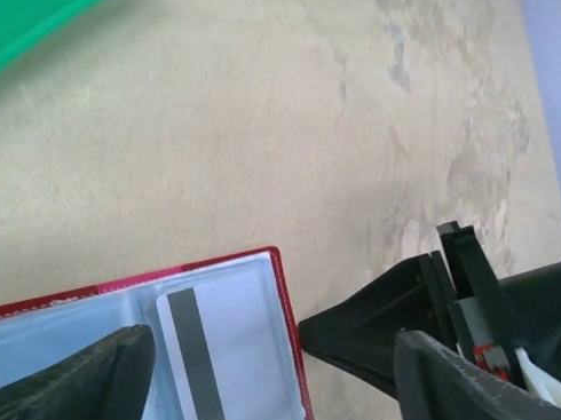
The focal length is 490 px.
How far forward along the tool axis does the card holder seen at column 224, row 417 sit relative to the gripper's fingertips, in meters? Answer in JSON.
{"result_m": 0.013}
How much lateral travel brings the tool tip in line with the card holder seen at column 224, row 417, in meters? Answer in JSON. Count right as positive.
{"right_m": -0.025}
